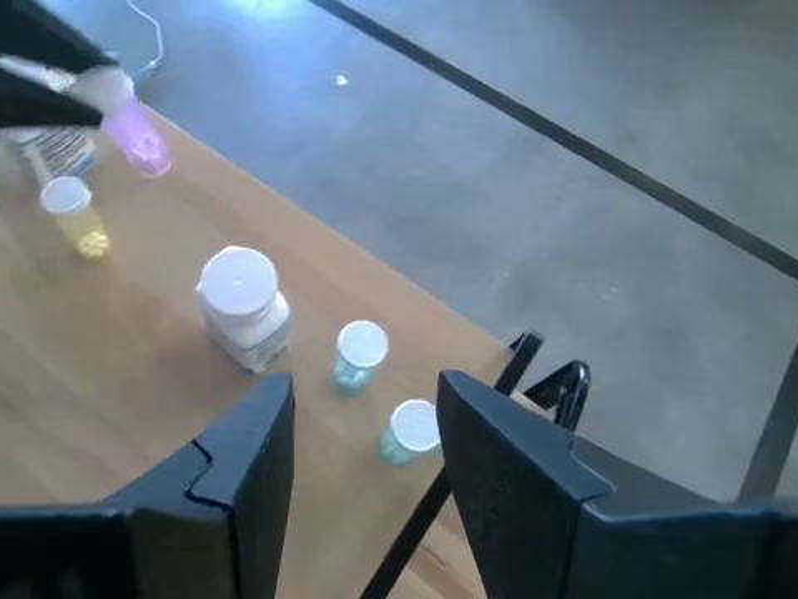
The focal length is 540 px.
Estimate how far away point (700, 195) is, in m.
1.72
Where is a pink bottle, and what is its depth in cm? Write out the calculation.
Location: (103, 89)
Edge pixels: (108, 136), (141, 108)
Span in the image = √((141 - 108)² + (136 - 108)²) = 43 px
Physical span ≈ 2.1 cm
Depth = focal length · physical span / span in the image = 540 · 2.1 / 43 = 26.4 cm
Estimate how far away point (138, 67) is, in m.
1.83
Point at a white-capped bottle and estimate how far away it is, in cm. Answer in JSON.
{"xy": [243, 301], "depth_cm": 27.1}
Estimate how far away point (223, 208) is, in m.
0.39
